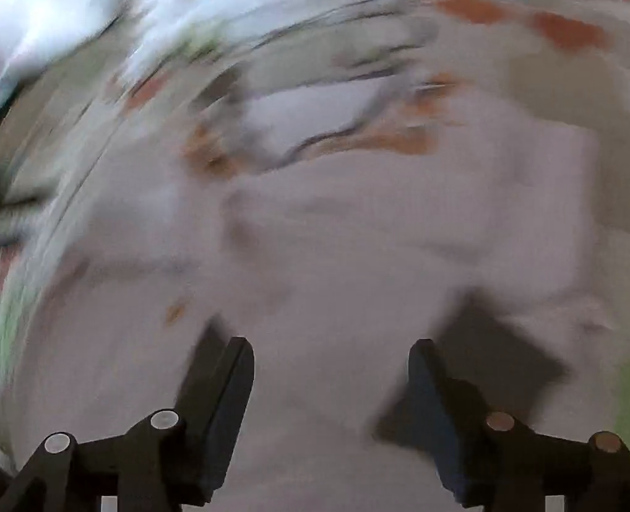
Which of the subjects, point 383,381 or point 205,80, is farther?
point 205,80

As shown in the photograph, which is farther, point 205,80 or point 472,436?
point 205,80

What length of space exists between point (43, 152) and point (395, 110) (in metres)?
0.584

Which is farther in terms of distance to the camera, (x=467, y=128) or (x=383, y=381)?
(x=467, y=128)

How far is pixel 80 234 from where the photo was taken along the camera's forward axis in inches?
14.17

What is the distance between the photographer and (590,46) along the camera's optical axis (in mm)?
256

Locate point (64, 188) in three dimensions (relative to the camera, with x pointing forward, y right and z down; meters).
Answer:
(0.426, -0.338, -0.088)

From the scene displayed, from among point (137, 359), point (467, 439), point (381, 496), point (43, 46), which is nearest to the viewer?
point (467, 439)

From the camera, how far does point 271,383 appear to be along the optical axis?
0.208 m

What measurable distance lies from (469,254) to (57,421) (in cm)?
33.5

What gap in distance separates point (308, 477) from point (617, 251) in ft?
0.729

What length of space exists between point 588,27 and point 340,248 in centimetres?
36.1

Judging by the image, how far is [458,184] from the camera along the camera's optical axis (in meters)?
0.237

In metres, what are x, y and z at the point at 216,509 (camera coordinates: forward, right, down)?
(0.175, -0.056, 0.143)

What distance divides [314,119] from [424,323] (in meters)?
0.197

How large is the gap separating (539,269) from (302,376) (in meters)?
0.149

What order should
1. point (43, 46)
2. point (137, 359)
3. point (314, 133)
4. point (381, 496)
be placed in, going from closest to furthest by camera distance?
1. point (381, 496)
2. point (137, 359)
3. point (314, 133)
4. point (43, 46)

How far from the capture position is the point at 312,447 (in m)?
0.182

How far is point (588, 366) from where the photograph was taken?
15.6 centimetres

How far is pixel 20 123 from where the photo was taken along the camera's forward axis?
0.565 meters

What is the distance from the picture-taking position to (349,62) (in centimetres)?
34.7

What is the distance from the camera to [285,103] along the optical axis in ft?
1.112

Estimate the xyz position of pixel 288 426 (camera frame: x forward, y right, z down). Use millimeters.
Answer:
(192, -15, 92)
